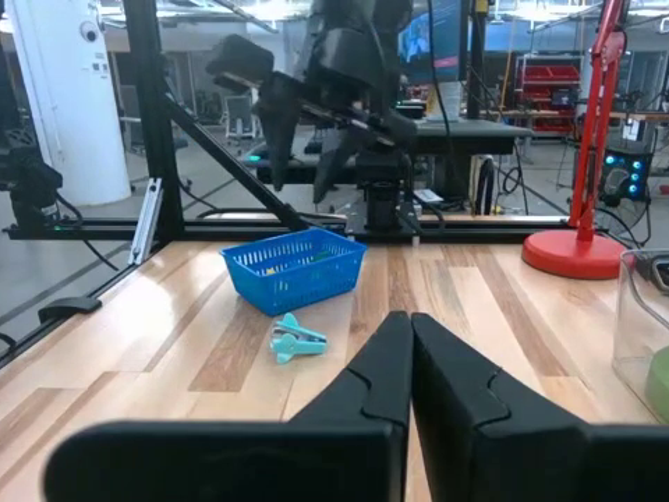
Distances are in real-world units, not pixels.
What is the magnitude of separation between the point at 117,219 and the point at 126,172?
3.215m

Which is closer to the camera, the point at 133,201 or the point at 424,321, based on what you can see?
the point at 424,321

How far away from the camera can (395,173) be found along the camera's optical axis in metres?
0.709

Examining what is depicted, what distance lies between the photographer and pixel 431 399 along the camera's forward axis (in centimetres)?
8.0

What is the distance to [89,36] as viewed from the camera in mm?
3408

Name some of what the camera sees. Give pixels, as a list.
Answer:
- basket (293, 268)

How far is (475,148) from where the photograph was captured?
3.818ft

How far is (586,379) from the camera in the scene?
15.19 inches

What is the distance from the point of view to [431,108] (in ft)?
4.515

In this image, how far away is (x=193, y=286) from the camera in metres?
0.608

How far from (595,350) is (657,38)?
458.7cm

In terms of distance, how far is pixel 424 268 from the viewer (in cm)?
64.3

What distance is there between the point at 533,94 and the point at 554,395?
424.5 cm

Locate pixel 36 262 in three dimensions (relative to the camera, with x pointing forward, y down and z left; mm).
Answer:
(3057, 77, 1909)

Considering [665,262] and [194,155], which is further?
[194,155]

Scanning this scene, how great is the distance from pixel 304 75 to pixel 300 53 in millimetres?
28

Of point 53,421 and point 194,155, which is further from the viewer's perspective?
point 194,155

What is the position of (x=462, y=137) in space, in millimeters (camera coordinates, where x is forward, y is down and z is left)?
(1142, -291, -328)
